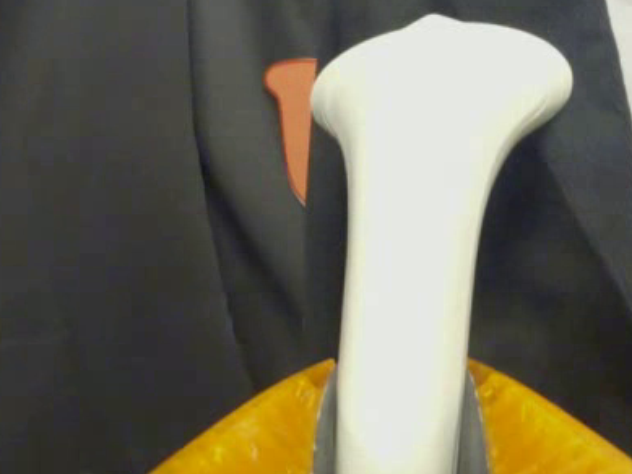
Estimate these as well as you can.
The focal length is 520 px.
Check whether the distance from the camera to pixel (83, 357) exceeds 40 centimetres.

yes

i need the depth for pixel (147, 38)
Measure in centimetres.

77.3 centimetres, roughly.

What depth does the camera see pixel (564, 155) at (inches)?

Roughly 7.7 inches.

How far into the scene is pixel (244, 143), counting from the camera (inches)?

Close to 33.6 inches.

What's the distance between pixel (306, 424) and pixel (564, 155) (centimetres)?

roughly 16.0 centimetres

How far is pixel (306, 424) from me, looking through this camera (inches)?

I'd estimate 4.5 inches.

